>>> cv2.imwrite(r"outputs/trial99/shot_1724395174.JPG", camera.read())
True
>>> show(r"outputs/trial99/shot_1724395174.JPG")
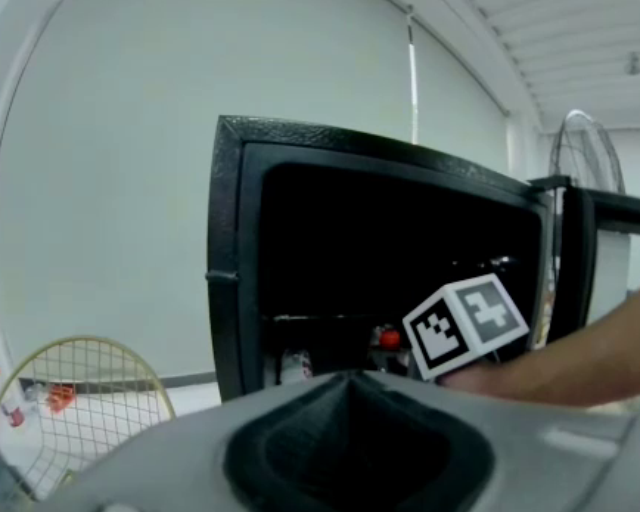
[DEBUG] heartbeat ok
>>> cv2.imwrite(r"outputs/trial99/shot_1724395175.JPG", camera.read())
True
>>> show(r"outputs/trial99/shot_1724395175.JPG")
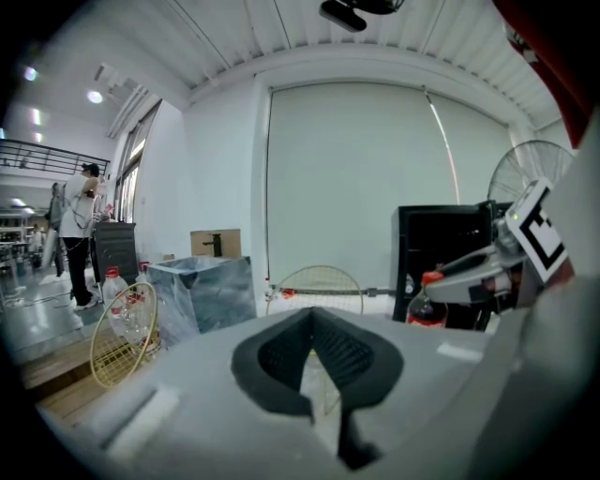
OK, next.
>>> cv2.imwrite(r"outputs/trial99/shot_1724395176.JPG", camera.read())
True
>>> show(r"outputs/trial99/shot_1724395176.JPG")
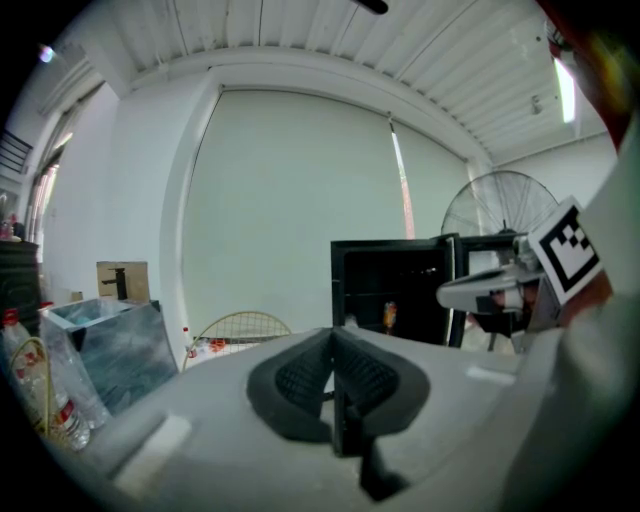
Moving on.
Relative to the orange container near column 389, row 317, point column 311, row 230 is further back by 41.5 cm.
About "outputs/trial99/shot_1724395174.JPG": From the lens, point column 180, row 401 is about 60.2 cm away.
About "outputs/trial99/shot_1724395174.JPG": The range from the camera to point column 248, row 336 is 15.2 cm.
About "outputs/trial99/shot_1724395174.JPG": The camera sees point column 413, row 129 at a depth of 105.3 cm.
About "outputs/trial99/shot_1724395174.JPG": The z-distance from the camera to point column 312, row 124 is 15.4 cm.
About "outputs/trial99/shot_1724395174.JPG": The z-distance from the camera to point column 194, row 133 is 62.1 cm.
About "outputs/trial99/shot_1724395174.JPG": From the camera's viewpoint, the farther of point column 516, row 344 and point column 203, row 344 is point column 203, row 344.
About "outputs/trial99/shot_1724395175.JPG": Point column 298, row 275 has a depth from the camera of 118.5 cm.
